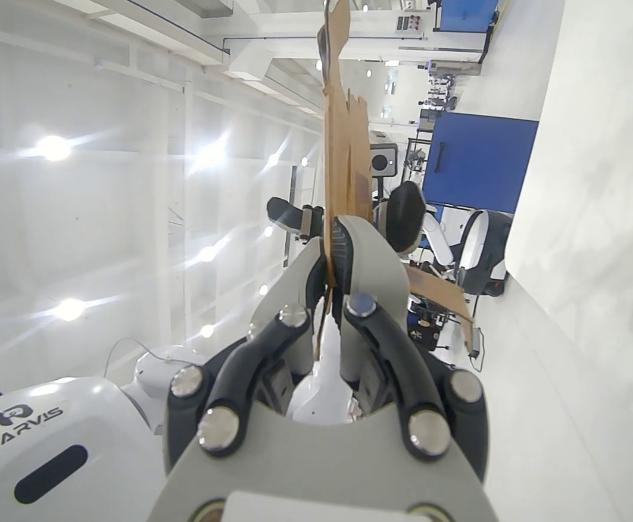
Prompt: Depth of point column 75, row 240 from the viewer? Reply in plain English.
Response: From the lens, point column 75, row 240 is about 3321 millimeters away.

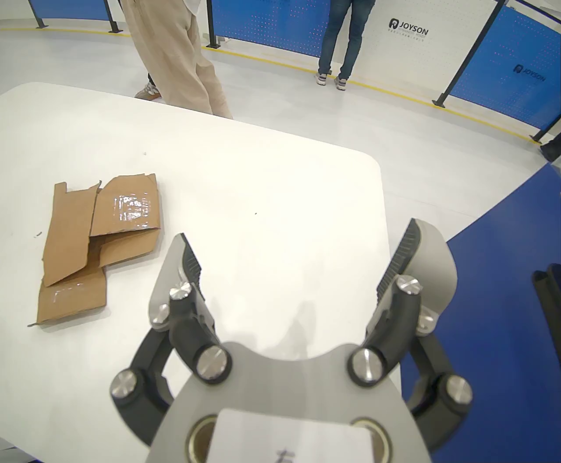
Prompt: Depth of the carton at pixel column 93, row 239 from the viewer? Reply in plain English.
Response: From the lens, the carton at pixel column 93, row 239 is about 278 millimeters away.

